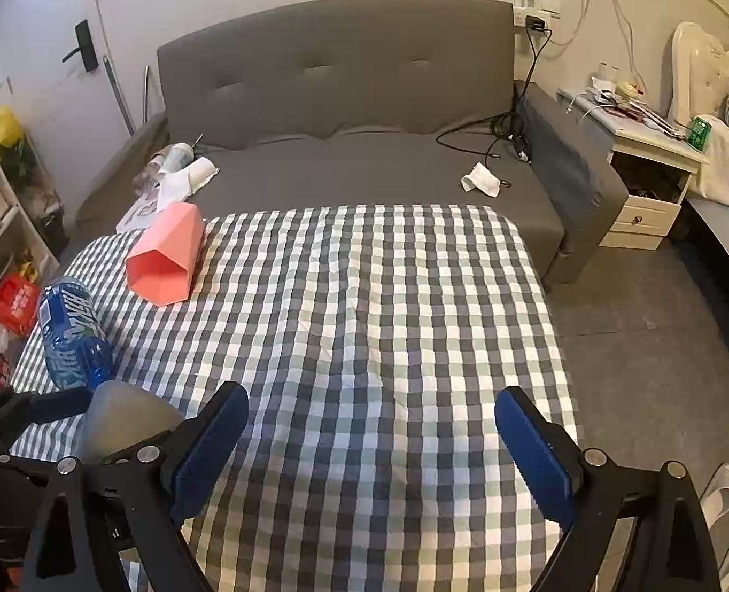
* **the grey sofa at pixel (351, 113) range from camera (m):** 0.883
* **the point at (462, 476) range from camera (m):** 0.165
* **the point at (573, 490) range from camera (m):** 0.055
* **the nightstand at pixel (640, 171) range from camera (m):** 0.884
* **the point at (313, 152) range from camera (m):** 0.863
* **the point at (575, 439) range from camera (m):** 0.164
